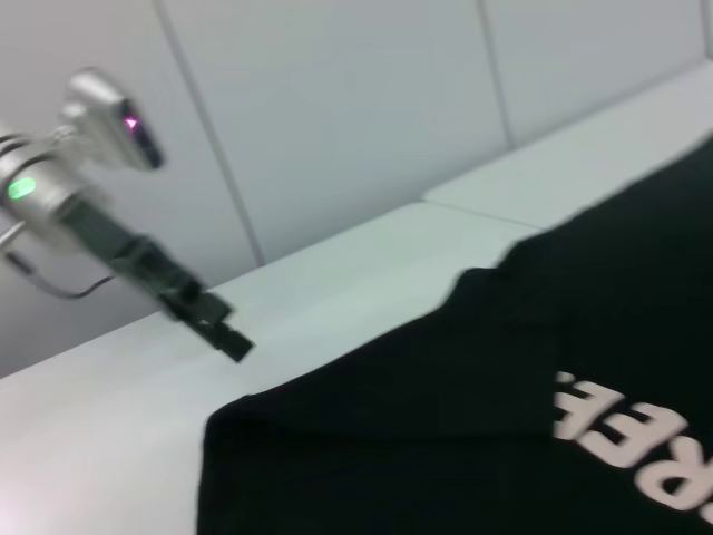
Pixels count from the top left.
**Question:** From the viewpoint of this shot, is the point at (x=504, y=120) under 580 millimeters away? Answer yes or no.
**Answer:** No

**Question:** Taking depth into account, what's the distance between the point at (x=534, y=149) and the point at (x=477, y=323)?
**Answer:** About 490 millimeters, straight-line.

**Question:** For this image, is the point at (x=534, y=149) less than 620 millimeters away from the camera? Answer yes or no.
**Answer:** No

**Question:** Looking at this photo, would you say the point at (x=294, y=501) is nearer to the camera than the point at (x=347, y=70)? Answer yes or no.
**Answer:** Yes

**Question:** So which is further, the point at (x=492, y=245) or the point at (x=477, y=323)?
**Answer:** The point at (x=492, y=245) is the farther one.

**Question:** Could you tell me how far apart the point at (x=504, y=120) and the point at (x=294, y=501) really are?
**Answer:** Around 705 millimeters.

